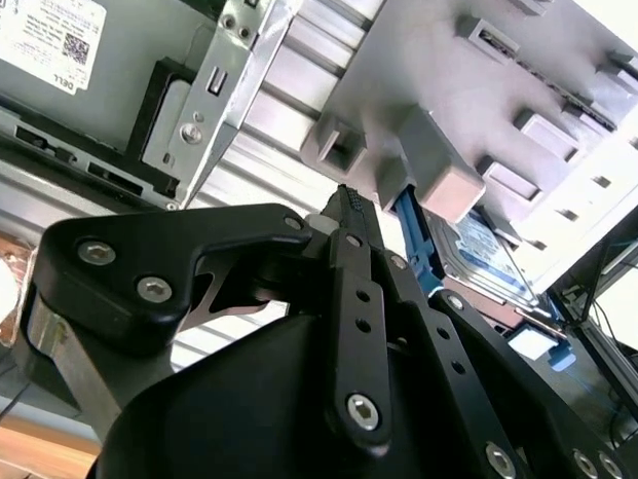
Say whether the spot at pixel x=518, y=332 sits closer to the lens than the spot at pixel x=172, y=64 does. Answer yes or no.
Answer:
No.
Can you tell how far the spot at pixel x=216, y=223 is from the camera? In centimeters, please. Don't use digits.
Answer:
Ten centimetres.
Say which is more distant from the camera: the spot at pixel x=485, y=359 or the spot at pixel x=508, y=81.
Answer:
The spot at pixel x=508, y=81.
